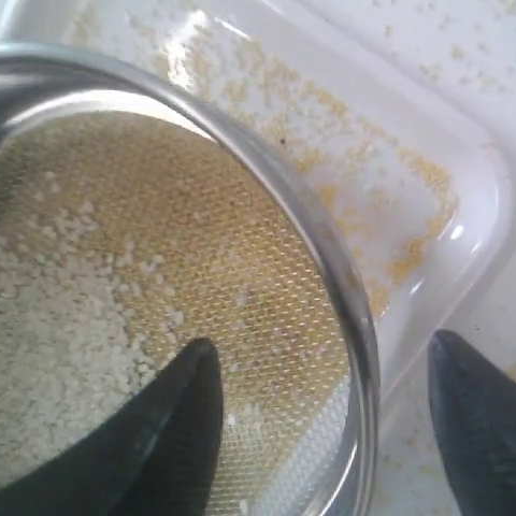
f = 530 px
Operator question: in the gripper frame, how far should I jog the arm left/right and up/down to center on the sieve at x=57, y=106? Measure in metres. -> left 0.089; up 0.051
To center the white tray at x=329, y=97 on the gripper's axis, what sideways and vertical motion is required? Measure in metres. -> right 0.005; up 0.056
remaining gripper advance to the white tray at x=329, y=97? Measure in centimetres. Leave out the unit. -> 8.0
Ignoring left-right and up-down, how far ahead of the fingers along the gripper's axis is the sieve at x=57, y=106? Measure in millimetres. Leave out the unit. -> 89
